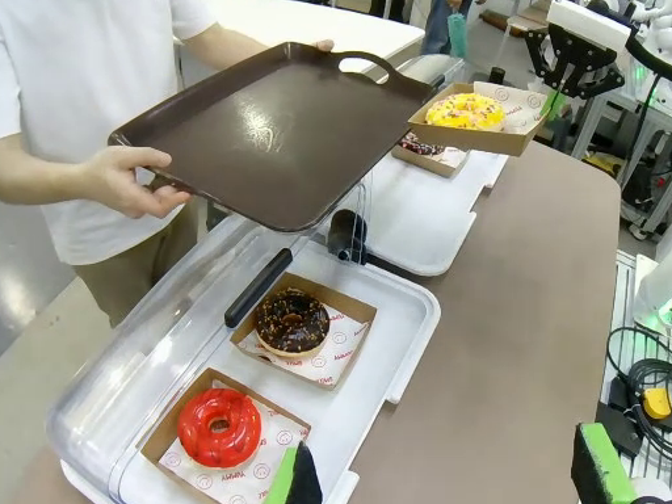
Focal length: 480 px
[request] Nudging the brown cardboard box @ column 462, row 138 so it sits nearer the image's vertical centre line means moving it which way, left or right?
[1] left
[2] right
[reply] 1
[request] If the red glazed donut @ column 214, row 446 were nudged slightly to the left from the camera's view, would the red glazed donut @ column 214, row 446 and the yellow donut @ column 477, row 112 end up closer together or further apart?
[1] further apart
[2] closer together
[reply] 1
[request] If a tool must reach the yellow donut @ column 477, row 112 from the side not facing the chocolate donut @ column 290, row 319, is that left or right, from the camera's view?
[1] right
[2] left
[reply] 1
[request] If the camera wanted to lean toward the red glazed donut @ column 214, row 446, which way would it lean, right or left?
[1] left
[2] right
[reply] 1
